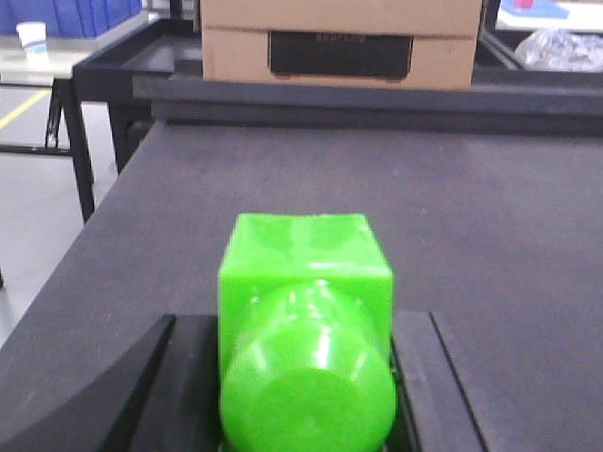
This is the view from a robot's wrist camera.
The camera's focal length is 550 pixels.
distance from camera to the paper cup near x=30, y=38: 1.33 meters
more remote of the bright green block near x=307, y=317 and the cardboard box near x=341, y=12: the cardboard box
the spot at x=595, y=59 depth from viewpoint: 1.54 meters
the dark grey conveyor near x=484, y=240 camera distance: 0.67 meters
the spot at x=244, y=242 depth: 0.11 meters
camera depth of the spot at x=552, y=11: 2.05 meters
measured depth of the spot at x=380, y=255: 0.11 meters
